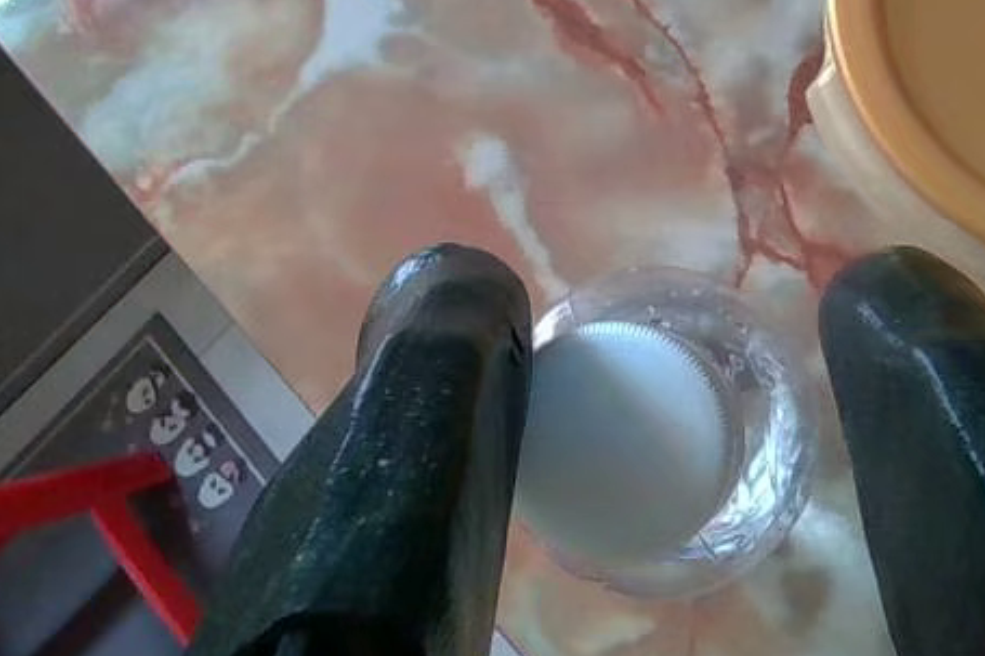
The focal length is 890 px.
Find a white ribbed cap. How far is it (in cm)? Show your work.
Position in the image: (626, 436)
Endpoints: (611, 567), (643, 326)
Span in pixels = √((643 − 611)² + (567 − 326)²) = 243 px
True span ≈ 2.7 cm
Depth = focal length × true span / span in pixels = 890 × 2.7 / 243 = 9.9 cm
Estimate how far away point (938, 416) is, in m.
0.069
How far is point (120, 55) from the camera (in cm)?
28.9
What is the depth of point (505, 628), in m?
0.229
